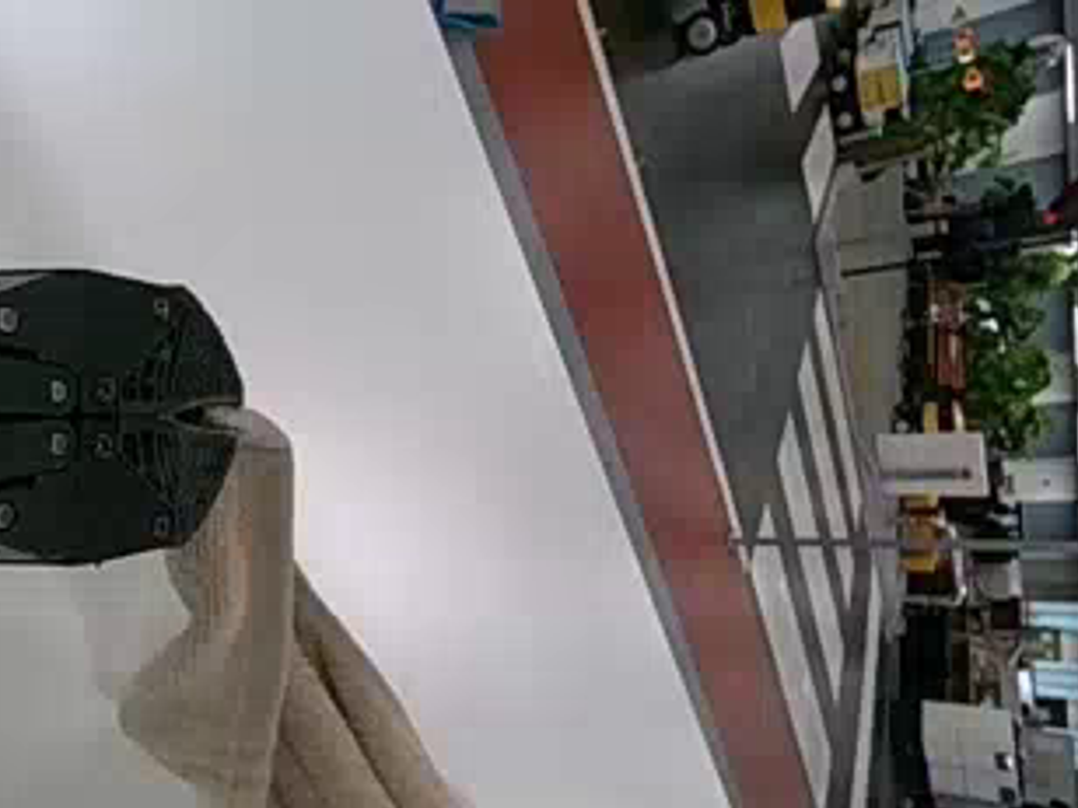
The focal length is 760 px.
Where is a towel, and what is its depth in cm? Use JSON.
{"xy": [264, 767], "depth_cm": 35.0}
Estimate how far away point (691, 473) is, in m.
3.341
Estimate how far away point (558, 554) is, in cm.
61.2
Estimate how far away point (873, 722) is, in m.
6.440
